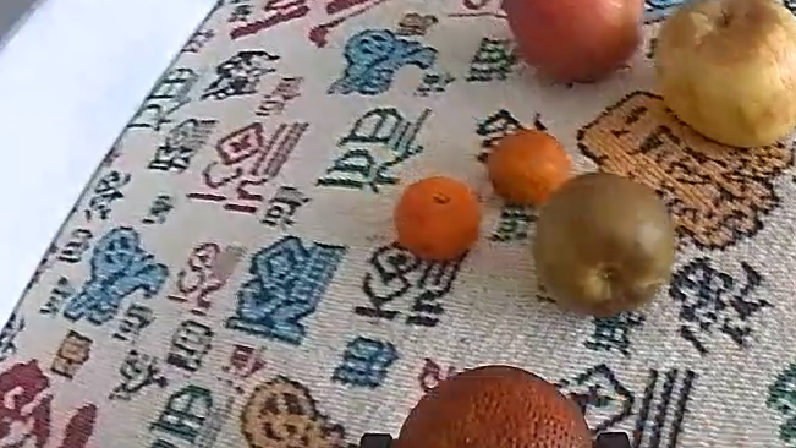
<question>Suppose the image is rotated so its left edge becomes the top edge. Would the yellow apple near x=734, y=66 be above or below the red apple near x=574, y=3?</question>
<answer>below</answer>
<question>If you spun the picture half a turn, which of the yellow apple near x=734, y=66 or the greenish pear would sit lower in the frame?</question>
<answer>the yellow apple</answer>
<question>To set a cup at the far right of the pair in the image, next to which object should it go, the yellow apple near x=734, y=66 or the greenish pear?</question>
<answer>the yellow apple</answer>
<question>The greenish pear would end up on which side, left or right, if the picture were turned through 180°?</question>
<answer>left</answer>
